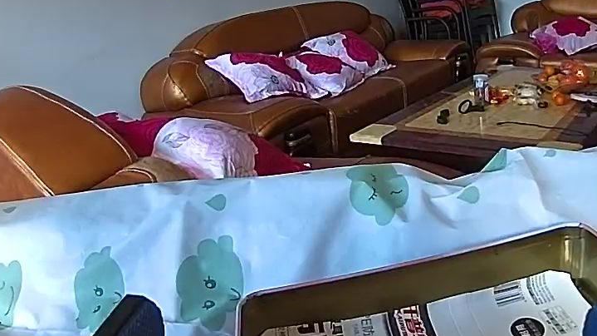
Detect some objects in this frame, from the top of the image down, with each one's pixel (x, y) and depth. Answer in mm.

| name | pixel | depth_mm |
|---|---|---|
| pink floral pillow | [351, 48] | 3148 |
| pink floral pillow | [329, 75] | 2754 |
| pink floral pillow | [258, 76] | 2419 |
| brown leather sofa | [180, 82] | 2431 |
| pink floral pillow | [221, 145] | 1364 |

